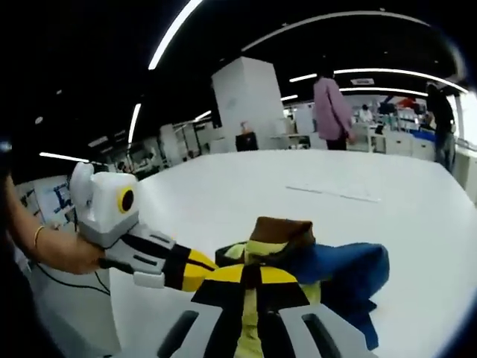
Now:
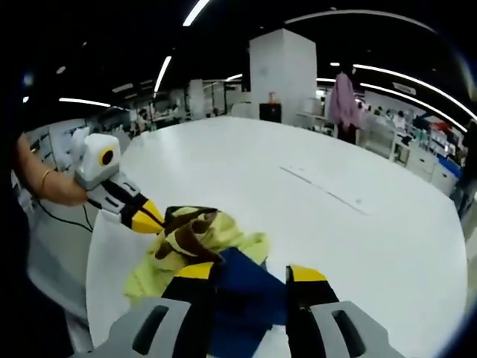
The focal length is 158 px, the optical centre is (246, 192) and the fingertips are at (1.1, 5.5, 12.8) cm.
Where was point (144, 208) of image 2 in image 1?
[192, 259]
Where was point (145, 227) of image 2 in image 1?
[199, 281]
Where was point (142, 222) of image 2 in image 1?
[197, 276]
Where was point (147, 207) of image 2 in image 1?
[195, 258]
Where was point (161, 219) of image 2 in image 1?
[214, 266]
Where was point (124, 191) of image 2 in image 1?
[155, 244]
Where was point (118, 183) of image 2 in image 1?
[142, 236]
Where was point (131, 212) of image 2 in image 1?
[178, 267]
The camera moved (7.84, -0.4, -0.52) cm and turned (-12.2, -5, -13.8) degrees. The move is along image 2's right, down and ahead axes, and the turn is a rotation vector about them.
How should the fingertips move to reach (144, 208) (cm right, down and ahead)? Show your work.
In image 1: (192, 259)
Lens distortion: too large to triangulate
Depth ~ 19.1 cm
Right of the camera ~ -14.5 cm
Down from the camera ~ 2.3 cm
Offset = (right, down, depth) - fingertips = (-14.5, 2.3, 19.1) - (1.1, 5.5, 12.8) = (-15.6, -3.2, 6.3) cm
Is that point where the fingertips would close? no
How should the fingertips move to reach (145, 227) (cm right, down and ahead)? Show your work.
In image 1: (199, 281)
Lens distortion: too large to triangulate
Depth ~ 17.7 cm
Right of the camera ~ -13.5 cm
Down from the camera ~ 4.6 cm
Offset = (right, down, depth) - fingertips = (-13.5, 4.6, 17.7) - (1.1, 5.5, 12.8) = (-14.6, -0.9, 4.9) cm
Is that point where the fingertips would close? no
